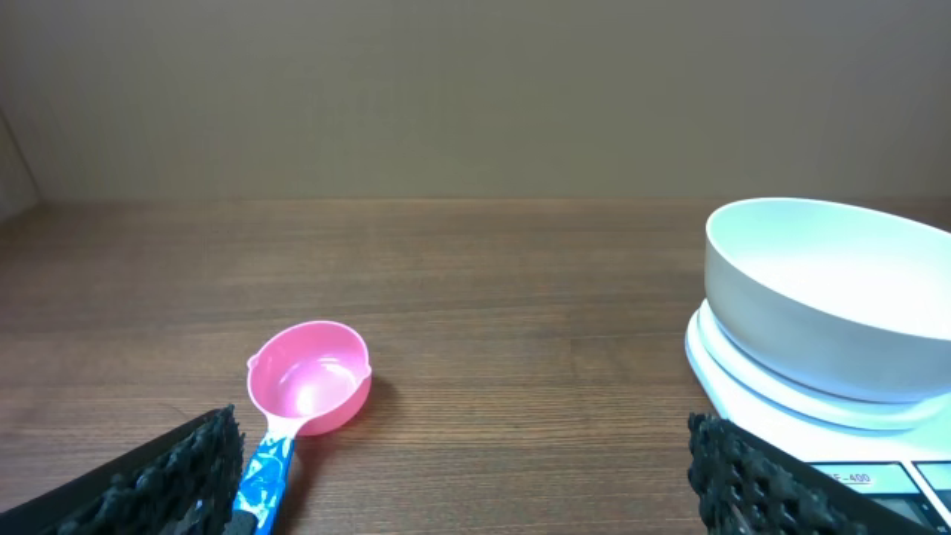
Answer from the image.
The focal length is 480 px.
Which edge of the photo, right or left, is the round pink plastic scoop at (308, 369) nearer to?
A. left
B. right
A

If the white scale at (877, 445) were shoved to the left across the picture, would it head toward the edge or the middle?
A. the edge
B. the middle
B

